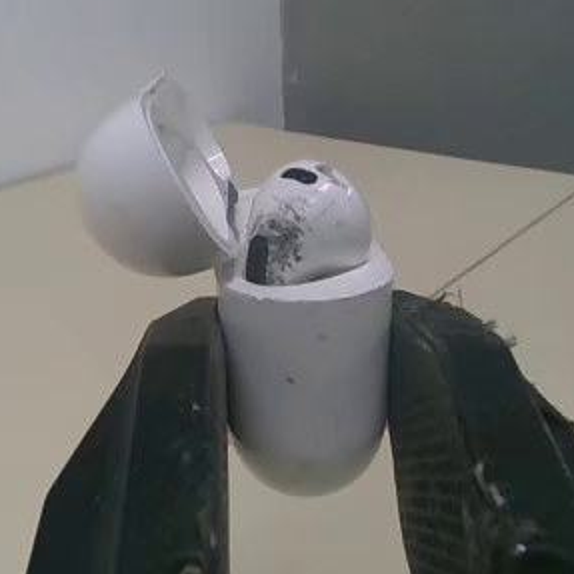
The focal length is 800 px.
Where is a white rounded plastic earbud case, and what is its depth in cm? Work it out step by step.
Position in the image: (307, 345)
Edges: (137, 97), (377, 449)
Size in the image = √((377 - 137)² + (449 - 97)²) = 426 px
Real size ≈ 4.6 cm
Distance from the camera = focal length × real size / size in the image = 800 × 4.6 / 426 = 8.6 cm
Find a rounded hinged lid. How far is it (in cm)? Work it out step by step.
Position in the image: (159, 197)
Edges: (107, 117), (207, 267)
Size in the image = √((207 - 107)² + (267 - 117)²) = 180 px
Real size ≈ 1.9 cm
Distance from the camera = focal length × real size / size in the image = 800 × 1.9 / 180 = 8.4 cm
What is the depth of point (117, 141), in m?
0.08
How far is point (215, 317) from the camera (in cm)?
8.5
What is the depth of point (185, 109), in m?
0.09
